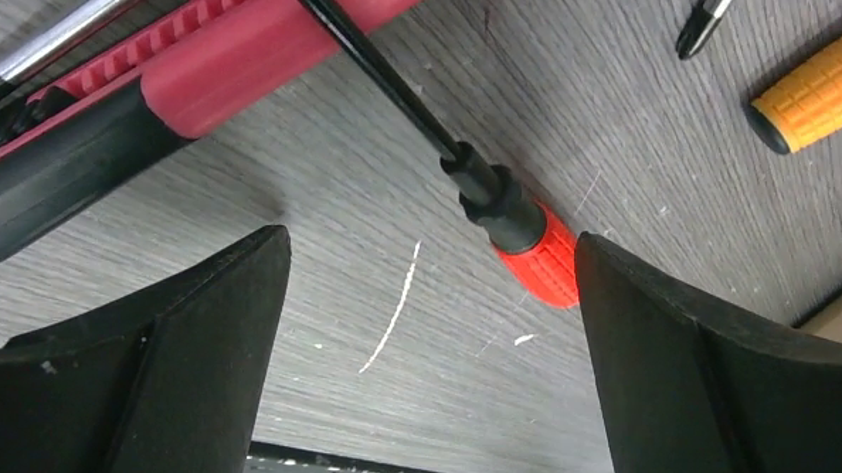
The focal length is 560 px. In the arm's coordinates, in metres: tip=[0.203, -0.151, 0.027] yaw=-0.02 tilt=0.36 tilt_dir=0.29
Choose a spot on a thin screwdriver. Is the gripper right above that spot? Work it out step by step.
Thin screwdriver: at (530, 238)
Going straight down, the gripper lands at: (412, 200)
Error right in the picture ≈ 0.026 m
Error up in the picture ≈ 0.002 m
Picture right, in the arm's axes = (cos(yaw), sin(yaw)) = (cos(-0.02), sin(-0.02)) = (1.000, -0.020)
Picture up, in the arm's axes = (-sin(yaw), cos(yaw)) = (0.020, 1.000)
Move = error right · picture right + error up · picture up = 0.026 · (1.000, -0.020) + 0.002 · (0.020, 1.000) = (0.026, 0.001) m
New position = tip + move = (0.203, -0.151) + (0.026, 0.001) = (0.229, -0.150) m
Distance to move = √(0.026² + 0.001²) = 0.026 m
Lined up (within 0.02 m)? 0.026 ≥ 0.02, so no
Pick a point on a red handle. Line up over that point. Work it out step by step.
Red handle: at (543, 268)
Going straight down, the gripper lands at: (412, 200)
Error right in the picture ≈ 0.031 m
Error up in the picture ≈ -0.013 m
Picture right, in the arm's axes = (cos(yaw), sin(yaw)) = (cos(-0.02), sin(-0.02)) = (1.000, -0.020)
Picture up, in the arm's axes = (-sin(yaw), cos(yaw)) = (0.020, 1.000)
Move = error right · picture right + error up · picture up = 0.031 · (1.000, -0.020) + (-0.013) · (0.020, 1.000) = (0.031, -0.014) m
New position = tip + move = (0.203, -0.151) + (0.031, -0.014) = (0.234, -0.165) m
Distance to move = √(0.031² + (-0.014)²) = 0.034 m
Lined up before moving (within 0.02 m)? 0.034 ≥ 0.02, so no
